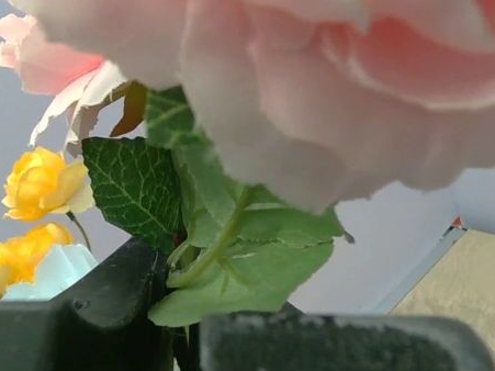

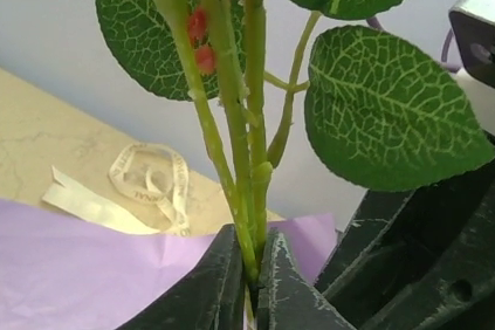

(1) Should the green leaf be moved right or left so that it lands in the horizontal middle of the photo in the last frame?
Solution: left
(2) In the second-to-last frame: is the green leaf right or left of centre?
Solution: left
